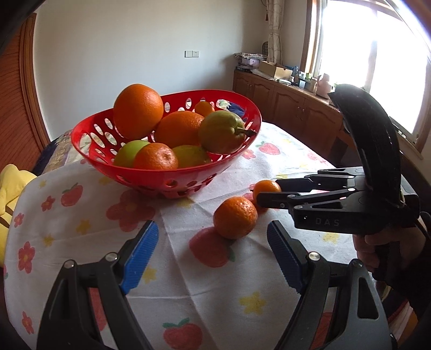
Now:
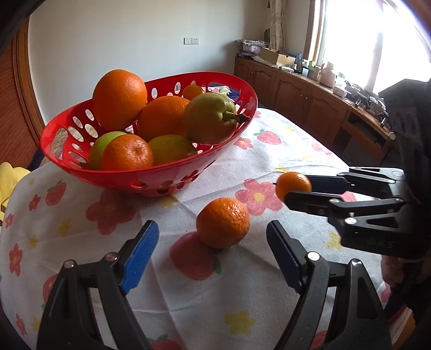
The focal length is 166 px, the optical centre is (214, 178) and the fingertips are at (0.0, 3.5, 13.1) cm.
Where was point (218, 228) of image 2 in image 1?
[233, 220]
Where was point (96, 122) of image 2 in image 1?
[114, 130]
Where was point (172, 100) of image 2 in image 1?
[188, 115]
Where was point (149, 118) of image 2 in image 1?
[167, 130]
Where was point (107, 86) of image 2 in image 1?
[130, 99]
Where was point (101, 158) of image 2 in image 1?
[133, 161]
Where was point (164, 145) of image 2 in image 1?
[185, 153]
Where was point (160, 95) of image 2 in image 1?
[174, 109]
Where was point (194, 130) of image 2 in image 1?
[208, 142]
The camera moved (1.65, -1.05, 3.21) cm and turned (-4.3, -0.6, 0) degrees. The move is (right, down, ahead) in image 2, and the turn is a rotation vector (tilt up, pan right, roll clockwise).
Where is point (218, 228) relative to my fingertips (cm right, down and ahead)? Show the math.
Same point in image 1: (233, 220)
Lens distortion: small
Corrected for the turn = (233, 220) rotated by (4.3, 0.6, 0) degrees = (234, 207)
Disparity in y = 207 - 228 = -21 px
Pixels from centre = 207 - 178 = 29 px
Depth = (focal length * move down - pixels from centre * move ahead) / disparity = (166 * (-1.05) - 29 * 3.21) / (-21) = (-174.3 - 93.09) / (-21) = -267.39 / (-21) = 12.7 cm
Right of the camera ~ 0.3 cm
Down from the camera ~ 4.0 cm
From the fingertips = (right, down, depth) - fingertips = (0.3, 4.0, 12.7) - (0.0, 3.5, 13.1) = (0.3, 0.5, -0.4) cm
Would closing now pinch that exact spot? yes
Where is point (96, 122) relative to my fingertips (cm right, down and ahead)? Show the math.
Same point in image 1: (114, 130)
Lens distortion: too large to triangulate
Depth ~ 18.9 cm
Right of the camera ~ -17.5 cm
Down from the camera ~ -8.3 cm
From the fingertips = (right, down, depth) - fingertips = (-17.5, -8.3, 18.9) - (0.0, 3.5, 13.1) = (-17.5, -11.8, 5.8) cm
Would closing now pinch that exact spot? no
